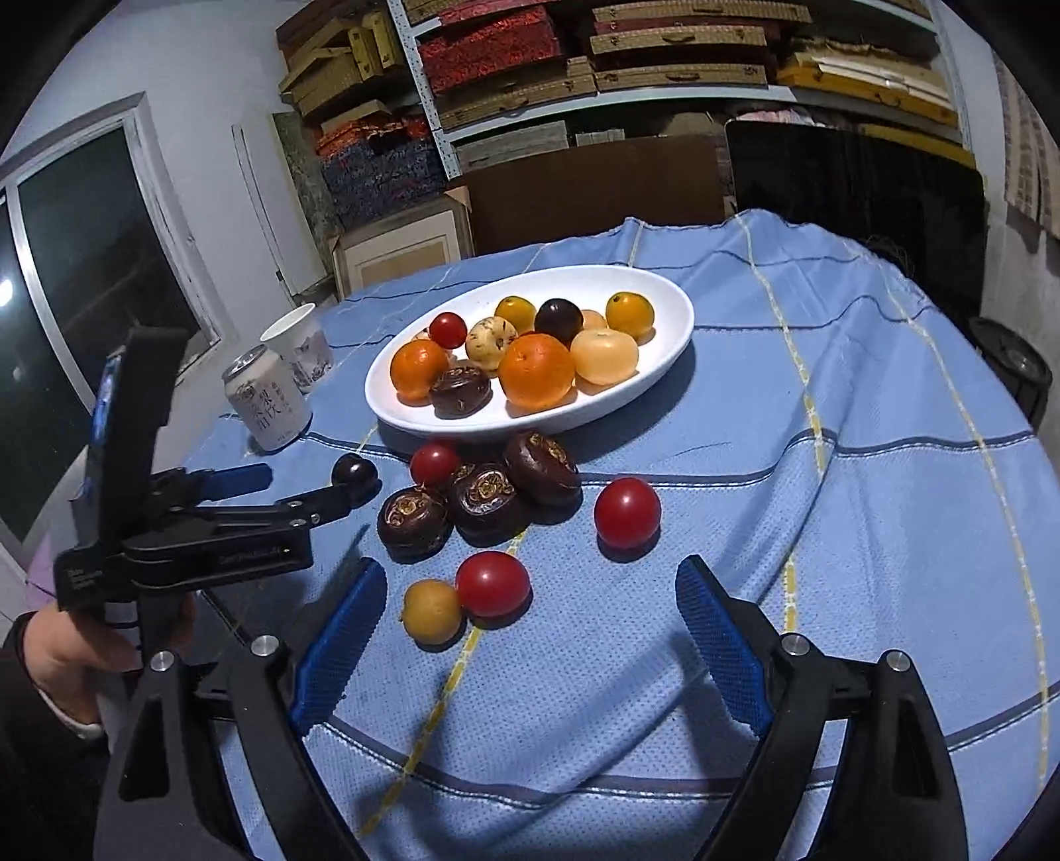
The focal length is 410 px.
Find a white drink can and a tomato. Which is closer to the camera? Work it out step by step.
White drink can: at (269, 401), depth ≈ 30.7 cm
Tomato: at (494, 583), depth ≈ 15.9 cm
Compare the depths: 15.9 < 30.7
Closer: tomato
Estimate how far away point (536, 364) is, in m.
0.232
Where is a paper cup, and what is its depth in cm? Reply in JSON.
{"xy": [299, 345], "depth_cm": 37.3}
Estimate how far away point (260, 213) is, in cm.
109.3
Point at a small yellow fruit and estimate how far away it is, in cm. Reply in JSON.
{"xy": [432, 610], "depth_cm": 15.7}
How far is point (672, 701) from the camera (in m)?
0.123
